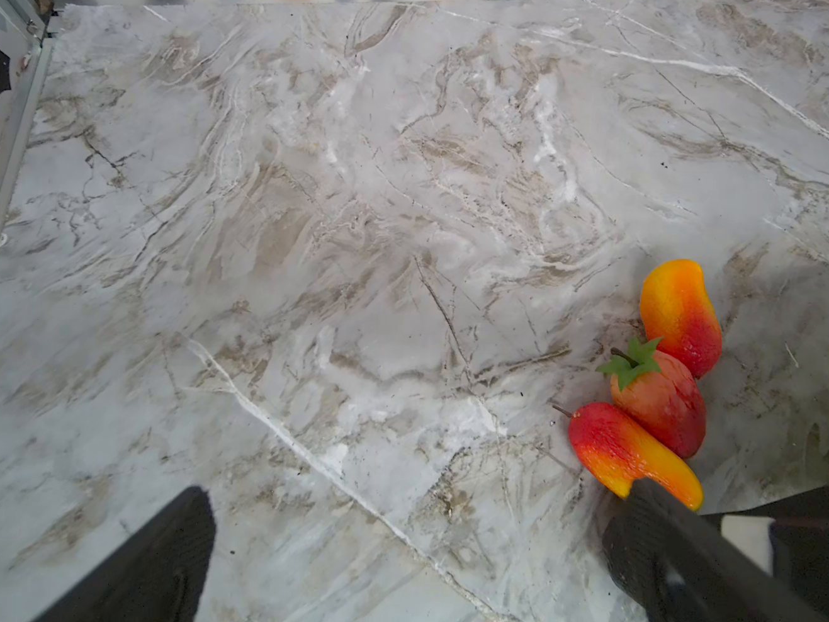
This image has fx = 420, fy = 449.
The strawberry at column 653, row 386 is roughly 4.7cm across.
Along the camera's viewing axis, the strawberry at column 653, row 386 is 27.3cm out.
